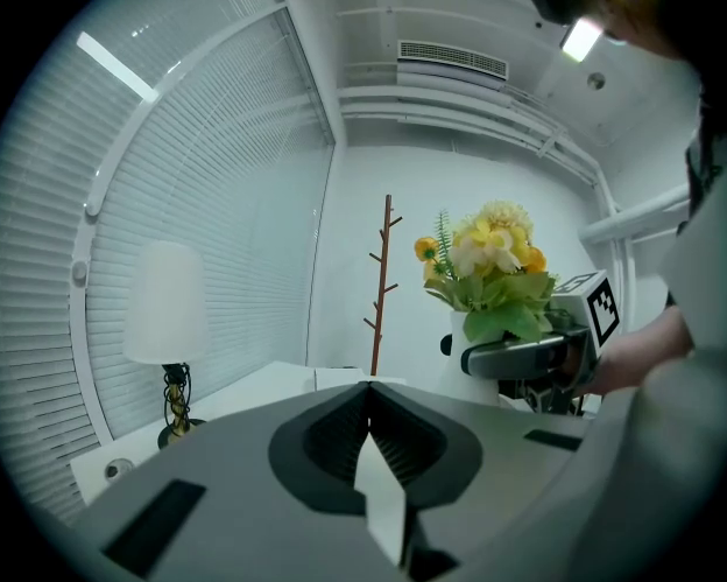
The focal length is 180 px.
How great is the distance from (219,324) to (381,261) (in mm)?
863

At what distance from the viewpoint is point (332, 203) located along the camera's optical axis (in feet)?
4.71

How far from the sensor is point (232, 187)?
18.80 inches

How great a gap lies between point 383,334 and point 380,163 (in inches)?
63.01

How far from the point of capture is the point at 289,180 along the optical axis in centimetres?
81.1

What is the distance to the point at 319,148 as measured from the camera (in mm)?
1096

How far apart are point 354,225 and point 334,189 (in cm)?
38.3

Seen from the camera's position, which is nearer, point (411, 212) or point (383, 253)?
point (383, 253)

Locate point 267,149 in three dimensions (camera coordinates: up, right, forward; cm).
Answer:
(61.7, -42.0, 59.4)

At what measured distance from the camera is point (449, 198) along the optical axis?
4.638 feet

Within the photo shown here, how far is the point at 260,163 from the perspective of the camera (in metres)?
0.58

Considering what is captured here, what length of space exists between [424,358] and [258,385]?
1222 millimetres

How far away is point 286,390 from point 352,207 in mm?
1471

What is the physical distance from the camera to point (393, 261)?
1.43m

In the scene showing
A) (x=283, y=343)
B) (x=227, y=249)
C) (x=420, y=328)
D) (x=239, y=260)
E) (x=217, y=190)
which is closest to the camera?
(x=217, y=190)

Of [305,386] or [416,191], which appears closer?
[305,386]

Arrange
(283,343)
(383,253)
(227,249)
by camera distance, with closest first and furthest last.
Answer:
(227,249) → (283,343) → (383,253)

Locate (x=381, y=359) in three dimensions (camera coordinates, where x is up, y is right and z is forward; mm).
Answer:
(-566, 147, 1381)

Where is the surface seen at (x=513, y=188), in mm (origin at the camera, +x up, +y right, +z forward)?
(1087, 1565, 1357)

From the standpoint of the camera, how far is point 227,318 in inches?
20.75

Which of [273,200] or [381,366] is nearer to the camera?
[273,200]

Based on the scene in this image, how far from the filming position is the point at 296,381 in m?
0.60

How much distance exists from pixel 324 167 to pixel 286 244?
83.3cm
